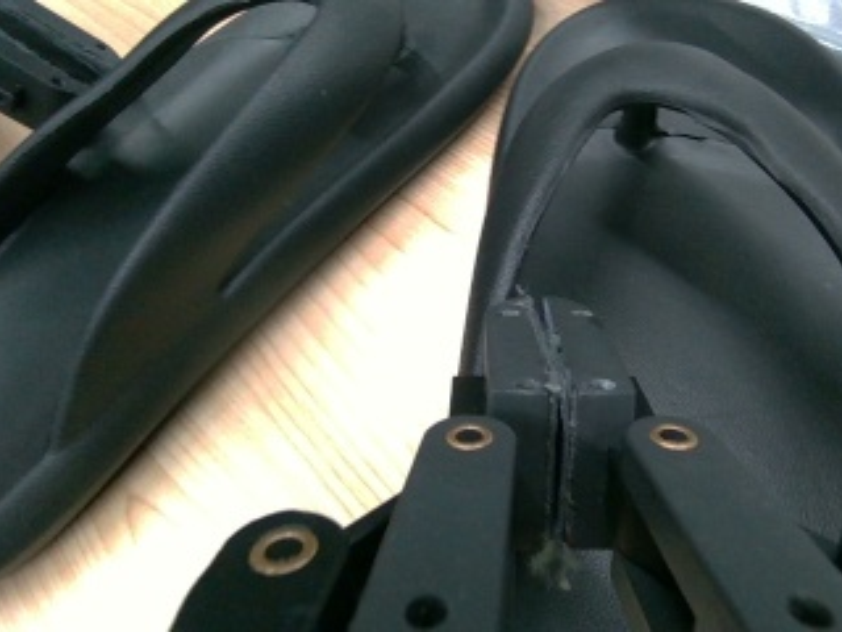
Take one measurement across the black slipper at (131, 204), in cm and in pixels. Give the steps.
Actual span ≈ 8.8 cm
Edges: (49, 122), (250, 323)
Span in the image = √((250 − 49)² + (323 − 122)²) = 284 px
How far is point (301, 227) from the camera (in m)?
0.17
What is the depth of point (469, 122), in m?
0.21
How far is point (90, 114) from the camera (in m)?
0.18
